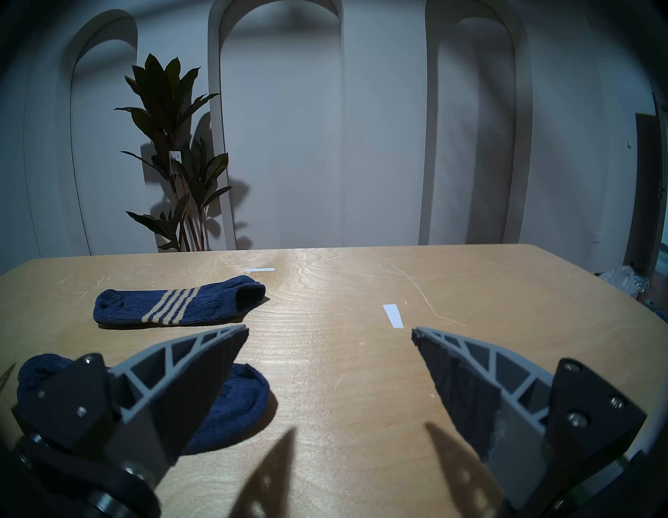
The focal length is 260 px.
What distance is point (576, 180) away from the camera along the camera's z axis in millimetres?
1594

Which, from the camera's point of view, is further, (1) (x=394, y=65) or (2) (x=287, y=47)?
(2) (x=287, y=47)

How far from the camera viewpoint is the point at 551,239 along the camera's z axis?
5.732ft

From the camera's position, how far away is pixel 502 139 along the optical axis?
1684mm

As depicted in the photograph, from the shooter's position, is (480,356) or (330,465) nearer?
(480,356)

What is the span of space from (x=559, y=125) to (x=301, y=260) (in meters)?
2.208

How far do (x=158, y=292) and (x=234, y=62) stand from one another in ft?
5.945

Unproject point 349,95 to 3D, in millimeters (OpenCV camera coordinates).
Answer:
(114, -954, 1419)

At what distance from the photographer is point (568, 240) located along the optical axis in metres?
1.753

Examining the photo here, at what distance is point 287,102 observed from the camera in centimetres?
157.8

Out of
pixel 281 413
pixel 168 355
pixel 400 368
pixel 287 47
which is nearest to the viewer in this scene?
pixel 168 355

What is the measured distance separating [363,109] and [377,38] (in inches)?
17.04

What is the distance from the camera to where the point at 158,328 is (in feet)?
0.791

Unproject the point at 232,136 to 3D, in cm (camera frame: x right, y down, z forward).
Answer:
(-65.4, -81.7, 163.6)

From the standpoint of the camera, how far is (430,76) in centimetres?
154.7

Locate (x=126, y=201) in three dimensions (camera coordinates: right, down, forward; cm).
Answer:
(-151.7, -42.4, 170.7)

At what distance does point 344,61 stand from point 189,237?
143.8 centimetres

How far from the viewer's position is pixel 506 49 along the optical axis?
1.468 m

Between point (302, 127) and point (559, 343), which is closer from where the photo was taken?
point (559, 343)

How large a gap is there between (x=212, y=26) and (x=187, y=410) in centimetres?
201.5

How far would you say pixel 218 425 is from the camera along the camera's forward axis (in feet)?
0.440

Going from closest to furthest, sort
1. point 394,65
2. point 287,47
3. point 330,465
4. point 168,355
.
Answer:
point 168,355 → point 330,465 → point 394,65 → point 287,47

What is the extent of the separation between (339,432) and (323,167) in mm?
1732
